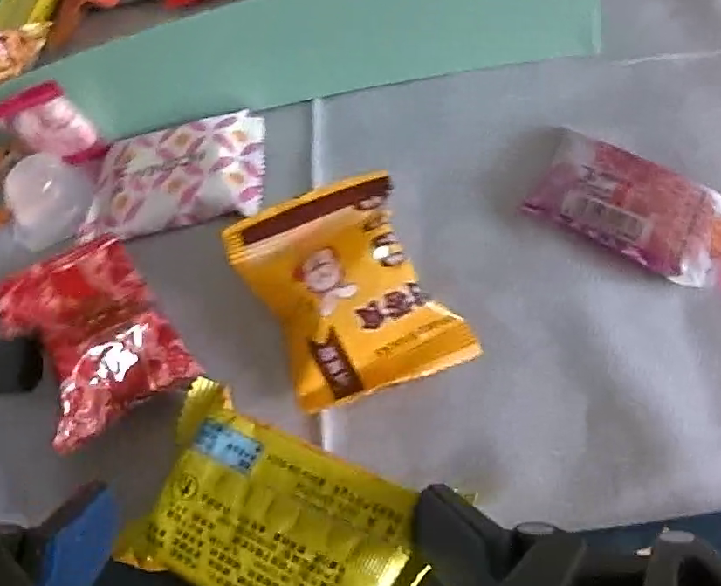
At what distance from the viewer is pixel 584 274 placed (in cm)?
21.7

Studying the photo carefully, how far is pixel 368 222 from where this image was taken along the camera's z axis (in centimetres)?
21.1

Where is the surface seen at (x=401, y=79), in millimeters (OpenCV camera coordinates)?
(21, -97, 286)

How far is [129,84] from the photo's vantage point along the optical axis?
274 mm

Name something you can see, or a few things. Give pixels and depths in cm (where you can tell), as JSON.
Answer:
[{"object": "purple packet", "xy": [629, 210], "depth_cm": 21.6}, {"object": "orange-yellow packet", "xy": [350, 297], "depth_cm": 20.4}, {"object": "yellow foil packet", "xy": [282, 541]}]

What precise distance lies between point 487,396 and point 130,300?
0.13 m

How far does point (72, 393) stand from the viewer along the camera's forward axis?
0.20 metres

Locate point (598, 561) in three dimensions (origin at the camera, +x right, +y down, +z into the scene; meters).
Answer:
(0.035, 0.037, 0.083)

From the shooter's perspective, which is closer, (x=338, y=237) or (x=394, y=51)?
(x=338, y=237)

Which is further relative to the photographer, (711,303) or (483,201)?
(483,201)

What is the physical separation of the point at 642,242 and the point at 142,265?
19.5 centimetres

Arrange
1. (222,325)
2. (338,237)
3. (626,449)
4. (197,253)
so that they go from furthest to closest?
(197,253) → (222,325) → (338,237) → (626,449)

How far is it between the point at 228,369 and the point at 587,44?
0.21 metres

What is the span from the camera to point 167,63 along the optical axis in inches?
10.53

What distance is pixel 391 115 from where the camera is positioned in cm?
27.7

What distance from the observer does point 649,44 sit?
27.2 centimetres

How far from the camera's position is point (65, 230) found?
282 millimetres
